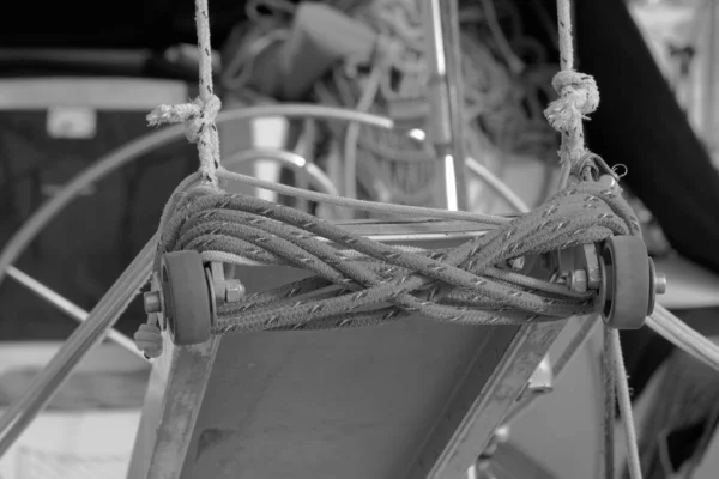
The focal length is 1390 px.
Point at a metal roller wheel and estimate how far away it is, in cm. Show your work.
Pixel: (186, 298)
Edge pixels: (180, 252), (192, 344)
Size in the image = √((192 - 180)² + (344 - 252)²) = 93 px
Physical size ≈ 7.8 cm
Distance from the camera = focal length · physical size / size in the image = 1390 · 7.8 / 93 = 116.6 cm
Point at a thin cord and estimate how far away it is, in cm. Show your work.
Pixel: (363, 204)
Edge pixels: (217, 175), (509, 220)
Size in the image = √((509 - 217)² + (220 - 175)²) = 295 px
Physical size ≈ 27.6 cm
Distance from the camera = focal length · physical size / size in the image = 1390 · 27.6 / 295 = 130.0 cm
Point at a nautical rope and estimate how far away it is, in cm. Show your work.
Pixel: (396, 266)
Edge pixels: (162, 248), (633, 230)
Size in the image = √((633 - 162)² + (248 - 230)²) = 471 px
Physical size ≈ 40.8 cm
Distance from the camera = focal length · physical size / size in the image = 1390 · 40.8 / 471 = 120.4 cm
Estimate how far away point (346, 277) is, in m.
1.197
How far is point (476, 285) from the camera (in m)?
1.196
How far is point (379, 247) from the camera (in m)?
1.196
